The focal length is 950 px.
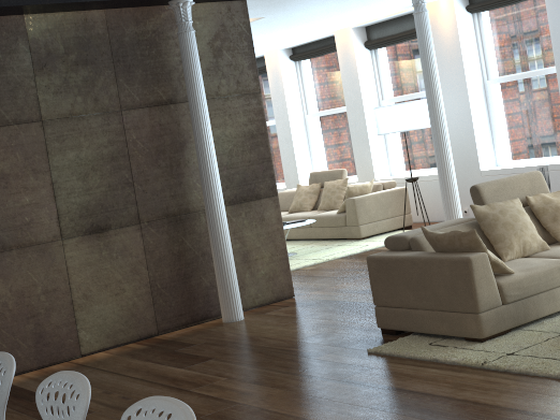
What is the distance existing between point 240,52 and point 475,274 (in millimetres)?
3680

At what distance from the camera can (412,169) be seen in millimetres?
14385

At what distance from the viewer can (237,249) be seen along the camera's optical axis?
891 cm

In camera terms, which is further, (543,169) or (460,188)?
(460,188)

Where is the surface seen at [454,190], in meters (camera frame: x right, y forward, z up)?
(1.82, 10.20, 0.21)

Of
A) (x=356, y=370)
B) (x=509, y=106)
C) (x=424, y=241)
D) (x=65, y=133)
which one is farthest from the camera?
(x=509, y=106)

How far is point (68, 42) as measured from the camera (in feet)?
26.0

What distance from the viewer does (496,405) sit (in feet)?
16.7

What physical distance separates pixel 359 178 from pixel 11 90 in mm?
8002

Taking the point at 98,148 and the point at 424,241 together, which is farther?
the point at 98,148

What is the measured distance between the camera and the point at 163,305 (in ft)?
27.6

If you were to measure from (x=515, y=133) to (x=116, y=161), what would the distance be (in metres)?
6.48

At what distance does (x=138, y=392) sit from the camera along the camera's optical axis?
21.1ft

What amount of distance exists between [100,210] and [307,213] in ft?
20.3

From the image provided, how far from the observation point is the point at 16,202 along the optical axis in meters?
7.62

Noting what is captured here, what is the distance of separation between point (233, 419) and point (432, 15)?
347 inches

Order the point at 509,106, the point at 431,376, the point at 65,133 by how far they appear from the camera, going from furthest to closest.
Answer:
the point at 509,106 → the point at 65,133 → the point at 431,376

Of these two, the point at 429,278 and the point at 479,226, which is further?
the point at 479,226

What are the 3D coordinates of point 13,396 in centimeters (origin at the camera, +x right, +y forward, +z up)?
(-194, 687, -136)

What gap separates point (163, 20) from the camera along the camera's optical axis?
27.9 feet

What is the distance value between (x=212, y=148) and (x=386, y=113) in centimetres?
445

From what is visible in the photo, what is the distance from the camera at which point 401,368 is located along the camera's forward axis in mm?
6073

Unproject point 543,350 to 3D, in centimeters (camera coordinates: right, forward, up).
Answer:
(158, 594, -84)
